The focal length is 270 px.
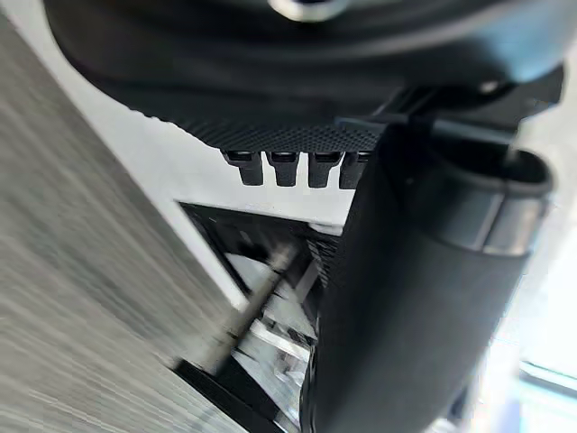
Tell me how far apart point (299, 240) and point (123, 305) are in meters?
0.59

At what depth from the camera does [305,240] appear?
0.44 metres

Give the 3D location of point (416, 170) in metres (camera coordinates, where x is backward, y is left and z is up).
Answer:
(-0.044, -0.019, 0.009)

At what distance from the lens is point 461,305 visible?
1.89 inches

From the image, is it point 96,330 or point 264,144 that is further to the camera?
point 96,330

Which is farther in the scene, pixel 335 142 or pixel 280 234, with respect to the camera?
pixel 280 234

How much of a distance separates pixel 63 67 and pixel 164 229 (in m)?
0.41

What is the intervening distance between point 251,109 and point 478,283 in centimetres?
5.1

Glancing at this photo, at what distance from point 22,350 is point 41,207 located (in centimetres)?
31.0

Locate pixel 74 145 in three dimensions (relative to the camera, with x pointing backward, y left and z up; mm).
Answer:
(-576, 488, 178)

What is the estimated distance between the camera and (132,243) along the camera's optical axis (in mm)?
722

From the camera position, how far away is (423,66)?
4.1 cm

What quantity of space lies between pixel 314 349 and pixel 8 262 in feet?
2.39

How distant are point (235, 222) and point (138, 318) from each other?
511mm

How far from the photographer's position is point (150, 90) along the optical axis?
0.157 ft

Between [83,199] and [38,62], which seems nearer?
[38,62]

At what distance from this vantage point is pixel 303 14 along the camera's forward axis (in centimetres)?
3.7

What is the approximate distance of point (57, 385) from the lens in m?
0.62

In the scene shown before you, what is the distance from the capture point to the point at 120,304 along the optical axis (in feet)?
2.37

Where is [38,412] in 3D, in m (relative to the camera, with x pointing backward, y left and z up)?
(-0.594, 0.604, -0.425)

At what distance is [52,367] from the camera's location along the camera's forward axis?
0.61 m

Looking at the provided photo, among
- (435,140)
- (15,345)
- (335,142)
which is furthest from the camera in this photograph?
(15,345)

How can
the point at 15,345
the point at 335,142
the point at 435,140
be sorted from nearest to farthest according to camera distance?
the point at 435,140
the point at 335,142
the point at 15,345
